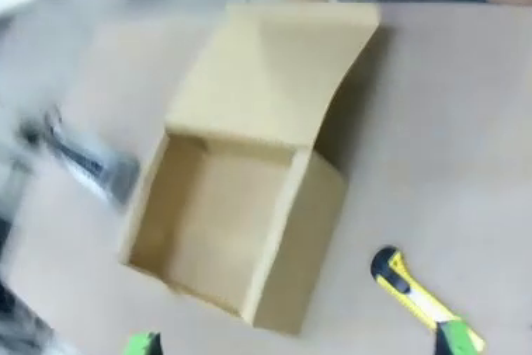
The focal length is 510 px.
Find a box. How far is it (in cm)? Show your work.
Position in the image: (239, 199)
Edge pixels: (205, 300), (303, 6)
Apparent size = √((303 − 205)² + (300 − 6)²) = 310 px
Real size ≈ 39.0 cm
Depth = focal length × real size ÷ apparent size = 510 × 39.0 ÷ 310 = 64.2 cm
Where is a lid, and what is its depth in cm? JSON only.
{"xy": [264, 80], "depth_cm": 57.6}
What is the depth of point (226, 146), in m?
0.63
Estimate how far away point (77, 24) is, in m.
3.10
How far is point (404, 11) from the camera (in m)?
0.59
